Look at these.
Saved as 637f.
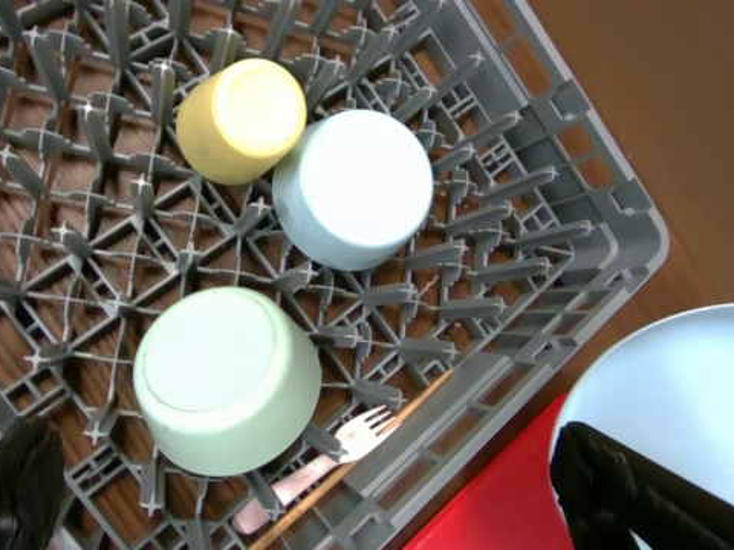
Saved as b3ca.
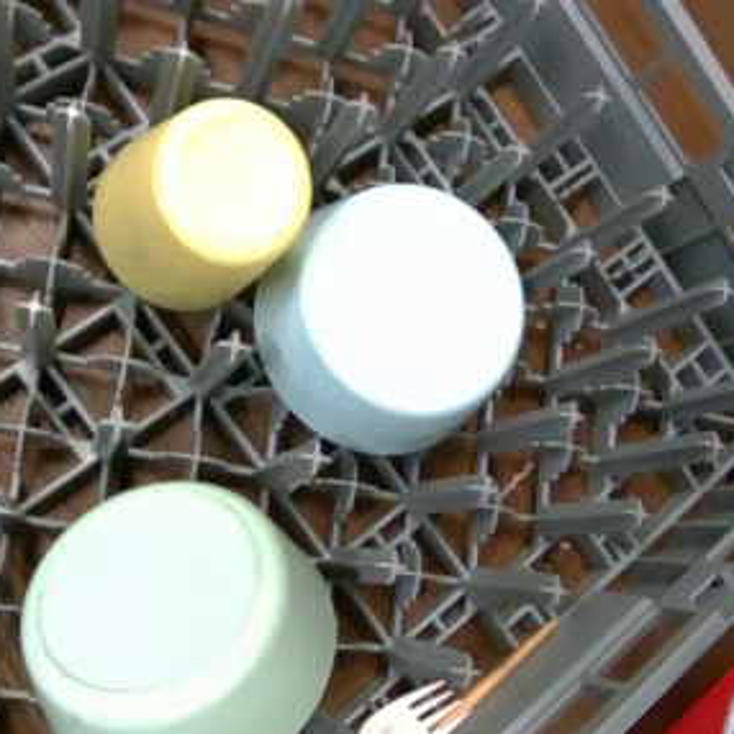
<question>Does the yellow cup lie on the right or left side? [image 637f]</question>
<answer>left</answer>
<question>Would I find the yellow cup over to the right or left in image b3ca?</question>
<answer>left</answer>
